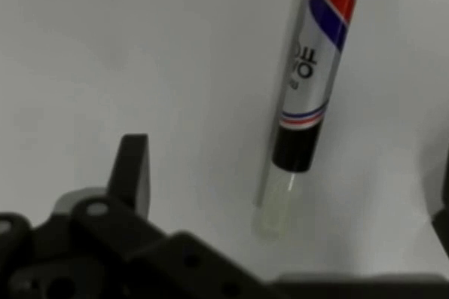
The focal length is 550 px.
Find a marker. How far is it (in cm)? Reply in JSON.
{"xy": [296, 133], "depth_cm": 19.7}
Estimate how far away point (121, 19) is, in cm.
20.2
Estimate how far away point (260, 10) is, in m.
0.194
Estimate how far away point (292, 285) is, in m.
0.098
